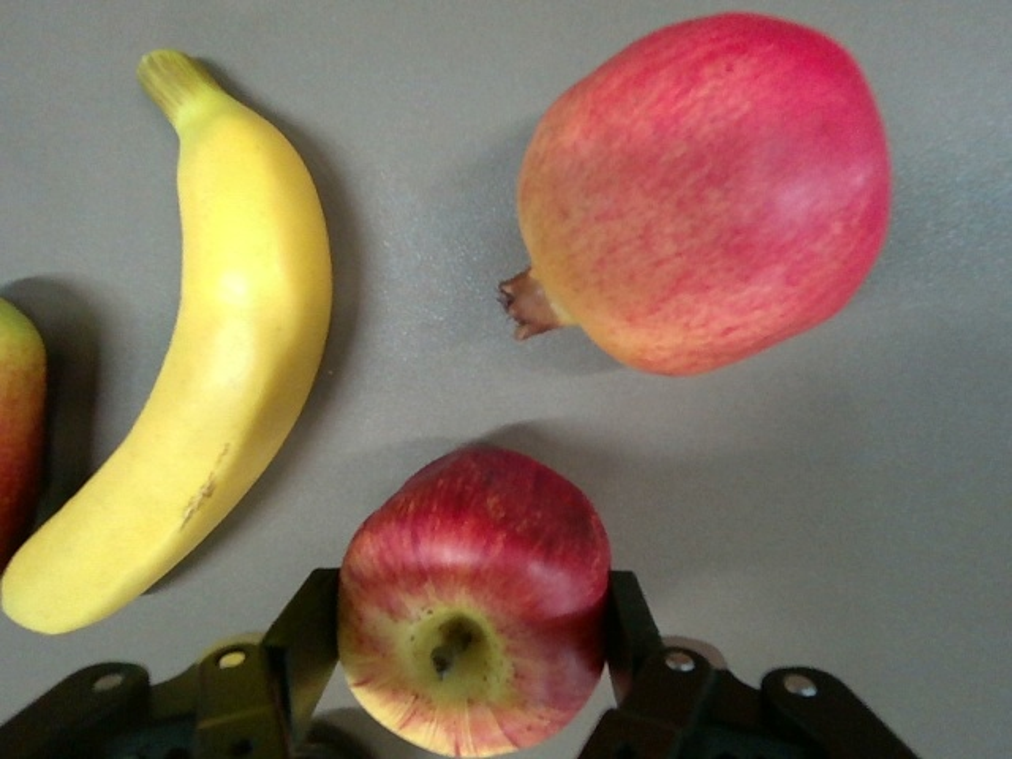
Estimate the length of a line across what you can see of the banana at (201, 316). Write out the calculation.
Physical span ≈ 15.6 cm
Endpoints: (125, 604), (255, 115)
Span in pixels = sqrt((255 - 125)^2 + (604 - 115)^2) = 506 px
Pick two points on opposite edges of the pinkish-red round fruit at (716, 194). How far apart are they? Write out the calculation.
Physical span ≈ 7.1 cm
Endpoints: (523, 164), (886, 222)
Span in pixels = sqrt((886 - 523)^2 + (222 - 164)^2) = 368 px
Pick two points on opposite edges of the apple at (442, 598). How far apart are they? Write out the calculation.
Physical span ≈ 6.2 cm
Endpoints: (338, 591), (603, 609)
Span in pixels = sqrt((603 - 338)^2 + (609 - 591)^2) = 266 px
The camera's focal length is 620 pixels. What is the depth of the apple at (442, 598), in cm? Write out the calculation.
Depth = focal length * physical span / span in pixels = 620 * 6.2 / 266 = 14.5 cm
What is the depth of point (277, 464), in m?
0.207
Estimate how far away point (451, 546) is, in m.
0.136
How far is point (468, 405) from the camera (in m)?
0.193
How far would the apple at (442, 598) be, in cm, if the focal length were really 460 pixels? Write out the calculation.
Depth = focal length * physical span / span in pixels = 460 * 6.2 / 266 = 10.7 cm
